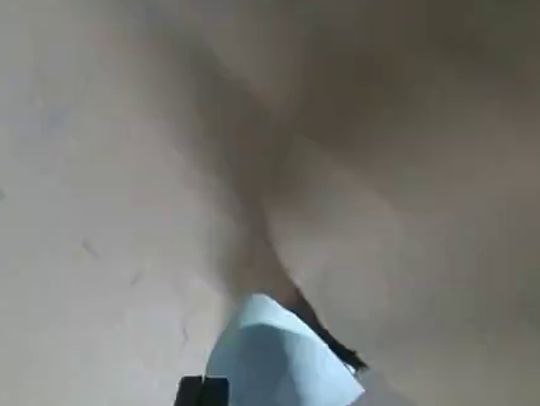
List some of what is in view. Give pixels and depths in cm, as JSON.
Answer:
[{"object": "filter paper", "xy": [278, 376], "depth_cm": 17.3}]

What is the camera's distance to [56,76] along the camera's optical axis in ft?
0.48

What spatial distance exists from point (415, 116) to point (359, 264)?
0.05 meters

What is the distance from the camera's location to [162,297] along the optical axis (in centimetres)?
17.6

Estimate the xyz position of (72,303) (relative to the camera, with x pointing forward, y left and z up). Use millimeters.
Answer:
(180, 75, -38)

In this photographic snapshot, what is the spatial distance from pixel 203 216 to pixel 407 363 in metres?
0.09

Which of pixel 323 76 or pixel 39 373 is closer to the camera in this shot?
pixel 323 76

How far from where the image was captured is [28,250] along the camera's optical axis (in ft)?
0.56

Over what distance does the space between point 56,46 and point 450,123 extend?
4.66 inches

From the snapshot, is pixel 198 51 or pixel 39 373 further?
pixel 39 373

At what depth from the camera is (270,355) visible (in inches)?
6.78

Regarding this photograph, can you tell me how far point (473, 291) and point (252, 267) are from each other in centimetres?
7.4

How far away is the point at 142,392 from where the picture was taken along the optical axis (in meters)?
0.20

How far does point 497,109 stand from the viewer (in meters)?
0.14

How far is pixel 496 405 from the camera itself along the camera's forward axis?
7.32 inches

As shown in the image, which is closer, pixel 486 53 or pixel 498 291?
pixel 486 53

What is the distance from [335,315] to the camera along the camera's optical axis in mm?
175

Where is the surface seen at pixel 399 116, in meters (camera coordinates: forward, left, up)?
(0.147, -0.038, 0.025)
